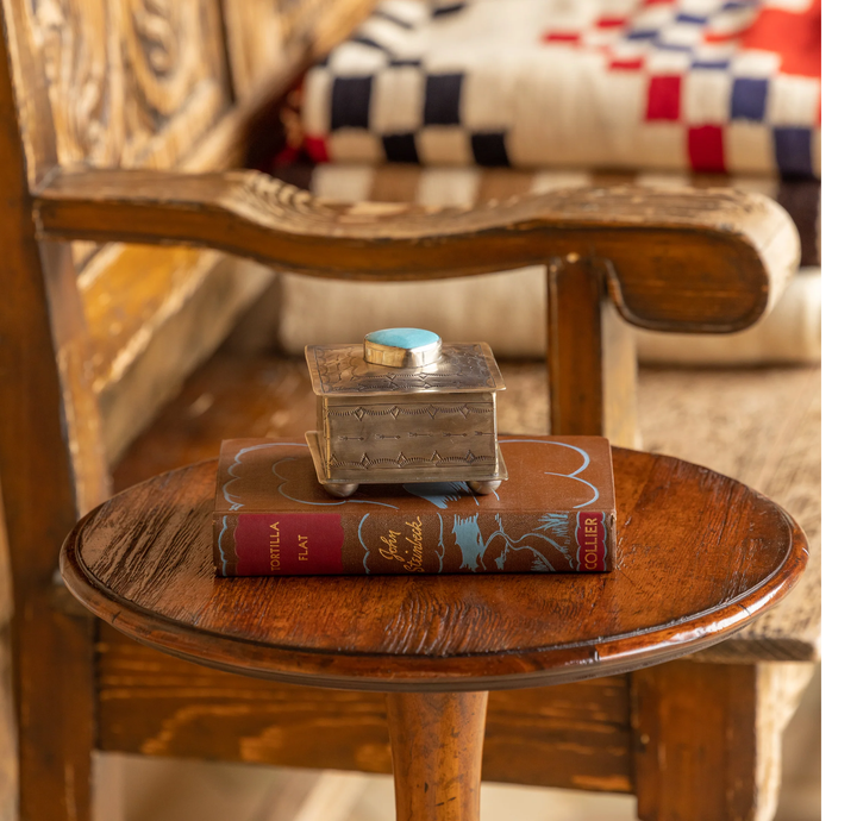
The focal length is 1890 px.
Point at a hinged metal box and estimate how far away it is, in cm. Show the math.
Position in the image: (406, 412)
Edges: (318, 407), (494, 417)
Size in the image = √((494 - 318)² + (417 - 407)²) = 176 px
Actual size ≈ 8.3 cm
Distance from the camera = focal length × actual size / size in the image = 1890 × 8.3 / 176 = 89.1 cm
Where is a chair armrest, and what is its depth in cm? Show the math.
Position in the image: (408, 242)
Edges: (33, 200), (795, 265)
Size in the image = √((795 - 33)² + (265 - 200)²) = 765 px
Actual size ≈ 47.8 cm
Distance from the camera = focal length × actual size / size in the image = 1890 × 47.8 / 765 = 118.1 cm
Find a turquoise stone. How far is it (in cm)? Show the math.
Position in the image: (404, 338)
Edges: (367, 337), (439, 338)
Size in the image = √((439 - 367)² + (338 - 337)²) = 72 px
Actual size ≈ 3.5 cm
Distance from the camera = focal length × actual size / size in the image = 1890 × 3.5 / 72 = 91.9 cm
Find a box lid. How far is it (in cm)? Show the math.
Position in the image: (401, 381)
Edges: (311, 371), (499, 371)
Size in the image = 499 - 311 = 188 px
Actual size ≈ 8.9 cm
Distance from the camera = focal length × actual size / size in the image = 1890 × 8.9 / 188 = 89.5 cm
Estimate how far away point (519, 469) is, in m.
0.929
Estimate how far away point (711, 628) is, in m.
0.840
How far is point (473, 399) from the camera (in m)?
0.885
